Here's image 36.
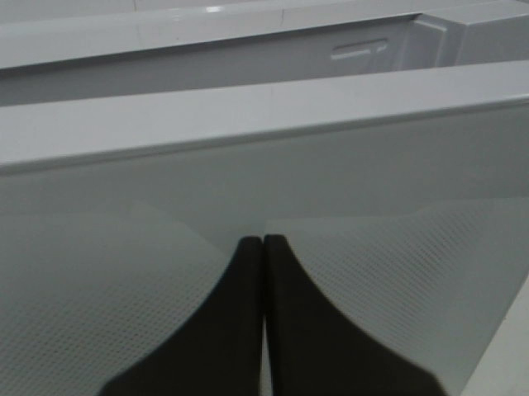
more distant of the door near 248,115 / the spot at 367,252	the spot at 367,252
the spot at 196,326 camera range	7.5 cm
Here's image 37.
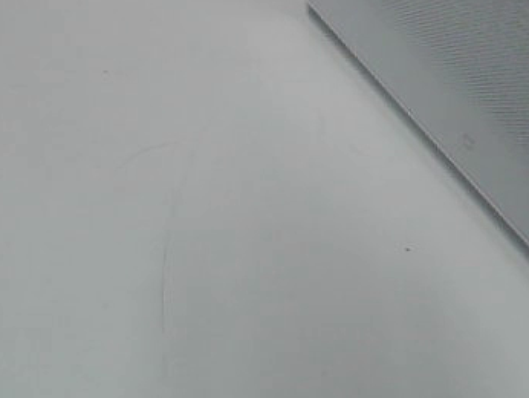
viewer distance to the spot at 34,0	54.5 cm
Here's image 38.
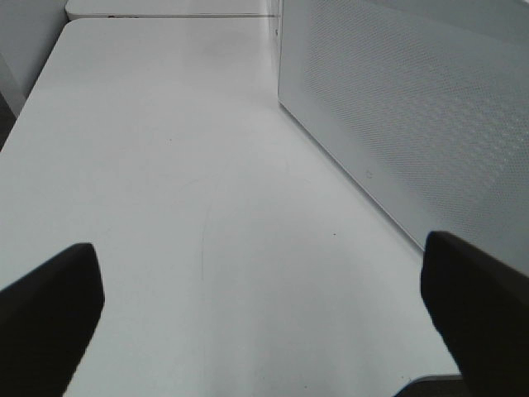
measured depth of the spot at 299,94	48.7 cm
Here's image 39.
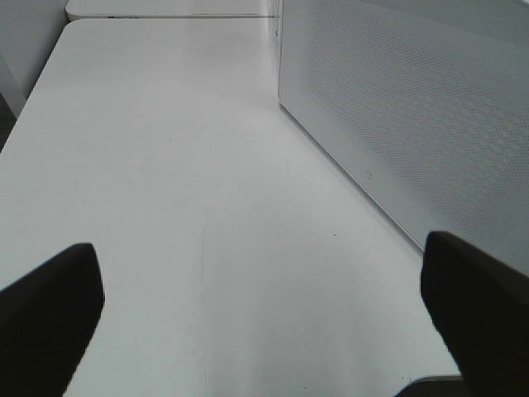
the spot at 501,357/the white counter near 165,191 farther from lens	the white counter near 165,191
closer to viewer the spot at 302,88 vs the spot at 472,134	the spot at 472,134
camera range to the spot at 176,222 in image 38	42.7 cm
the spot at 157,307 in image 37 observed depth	38.7 cm
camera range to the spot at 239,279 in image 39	38.5 cm
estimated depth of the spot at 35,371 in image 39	8.9 cm
